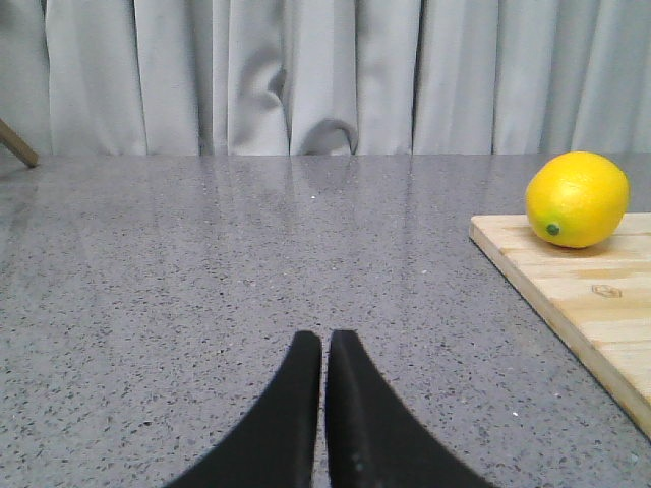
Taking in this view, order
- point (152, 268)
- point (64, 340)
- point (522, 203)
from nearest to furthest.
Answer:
1. point (64, 340)
2. point (152, 268)
3. point (522, 203)

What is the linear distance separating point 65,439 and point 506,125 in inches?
27.20

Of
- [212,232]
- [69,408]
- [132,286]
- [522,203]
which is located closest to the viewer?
[69,408]

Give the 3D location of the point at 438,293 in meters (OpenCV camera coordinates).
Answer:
(0.078, 0.048, 0.346)

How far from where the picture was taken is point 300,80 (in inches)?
27.64

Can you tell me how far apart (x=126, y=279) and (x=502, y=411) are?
264mm

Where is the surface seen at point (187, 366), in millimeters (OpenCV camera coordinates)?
(-74, 76, 268)

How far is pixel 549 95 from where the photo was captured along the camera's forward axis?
74.4 cm

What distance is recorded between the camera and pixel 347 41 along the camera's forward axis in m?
0.680

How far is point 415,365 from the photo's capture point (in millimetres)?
270

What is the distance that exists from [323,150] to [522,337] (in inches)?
19.30

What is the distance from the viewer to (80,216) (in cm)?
48.6

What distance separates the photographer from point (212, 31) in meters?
0.669

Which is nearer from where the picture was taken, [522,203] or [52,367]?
[52,367]

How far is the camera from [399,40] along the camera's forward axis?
0.685 meters

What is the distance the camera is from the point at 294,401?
0.081 m

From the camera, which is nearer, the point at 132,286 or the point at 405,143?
the point at 132,286

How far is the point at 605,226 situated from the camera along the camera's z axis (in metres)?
0.349

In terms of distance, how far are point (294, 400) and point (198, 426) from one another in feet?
0.552

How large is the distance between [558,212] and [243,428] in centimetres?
32.8

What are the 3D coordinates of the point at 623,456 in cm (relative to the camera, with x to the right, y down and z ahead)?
(12.5, 9.8, 21.3)

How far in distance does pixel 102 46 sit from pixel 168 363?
0.536m
